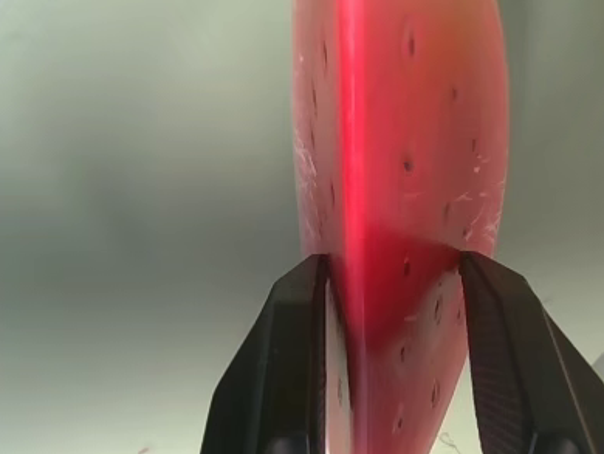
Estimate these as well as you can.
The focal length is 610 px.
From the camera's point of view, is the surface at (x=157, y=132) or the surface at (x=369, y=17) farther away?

That would be the surface at (x=157, y=132).

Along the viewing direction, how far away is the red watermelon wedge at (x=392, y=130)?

I'd say 9.2 centimeters.

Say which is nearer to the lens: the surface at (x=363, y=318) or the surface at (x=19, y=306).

The closer one is the surface at (x=363, y=318).

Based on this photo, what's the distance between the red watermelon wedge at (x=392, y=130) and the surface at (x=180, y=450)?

The distance is about 11.3 centimeters.

